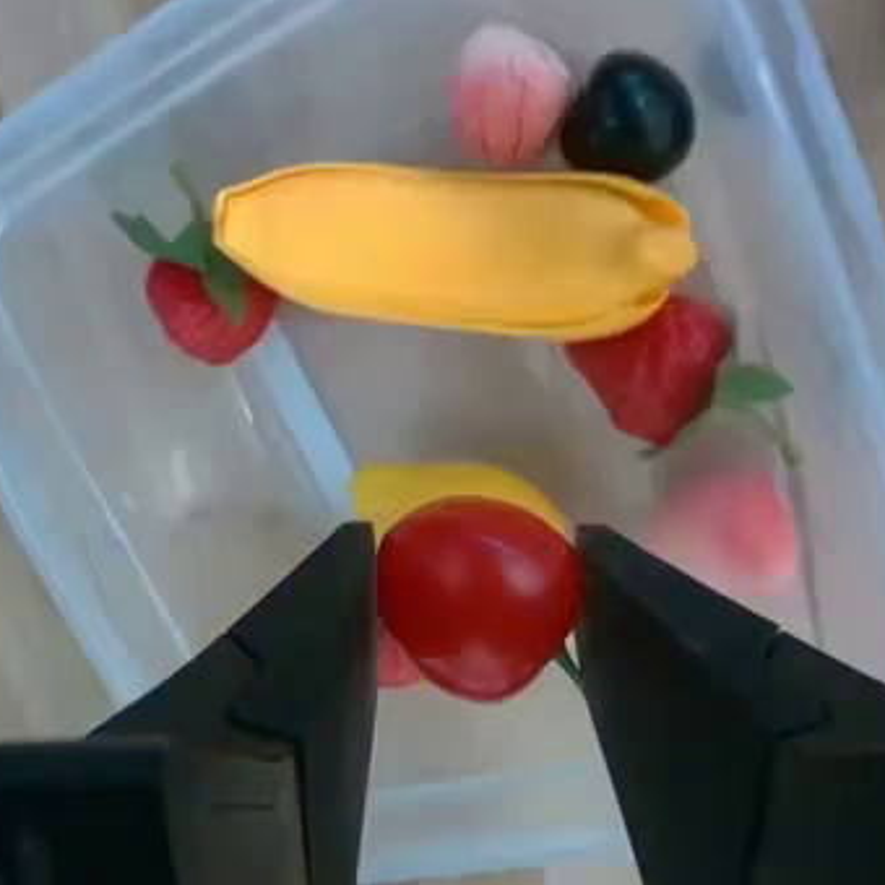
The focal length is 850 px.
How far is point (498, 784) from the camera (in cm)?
25.5
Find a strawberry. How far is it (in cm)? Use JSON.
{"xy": [214, 303], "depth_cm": 19.3}
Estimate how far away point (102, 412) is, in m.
0.255
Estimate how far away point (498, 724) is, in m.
0.247
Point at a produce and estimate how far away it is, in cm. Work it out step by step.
Position in the image: (537, 253)
Opposite edges: (218, 243), (696, 261)
Size in the image = sqrt((696 - 218)**2 + (261 - 243)**2) = 478 px
Actual size ~ 9.7 cm
Depth = focal length * actual size / size in the image = 850 * 9.7 / 478 = 17.2 cm
